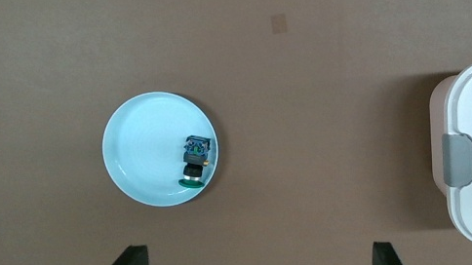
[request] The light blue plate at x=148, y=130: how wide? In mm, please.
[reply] 185 mm
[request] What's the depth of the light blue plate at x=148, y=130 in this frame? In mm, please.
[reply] 611 mm
